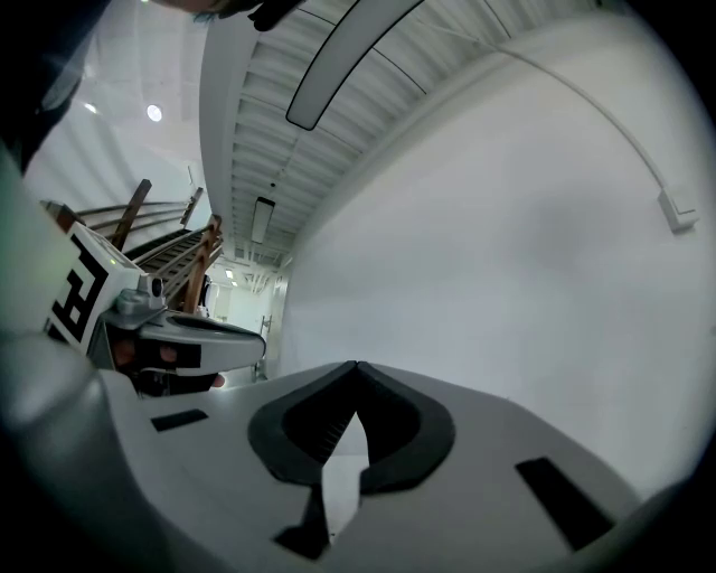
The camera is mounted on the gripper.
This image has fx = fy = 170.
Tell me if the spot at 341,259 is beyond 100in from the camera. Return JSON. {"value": false}
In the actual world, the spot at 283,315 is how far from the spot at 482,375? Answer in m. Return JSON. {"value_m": 2.475}
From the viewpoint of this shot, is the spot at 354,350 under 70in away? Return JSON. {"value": true}
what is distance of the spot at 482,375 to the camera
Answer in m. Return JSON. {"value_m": 0.336}
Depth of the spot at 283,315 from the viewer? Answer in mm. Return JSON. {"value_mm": 2350}
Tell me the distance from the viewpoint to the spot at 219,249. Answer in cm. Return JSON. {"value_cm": 292.6}
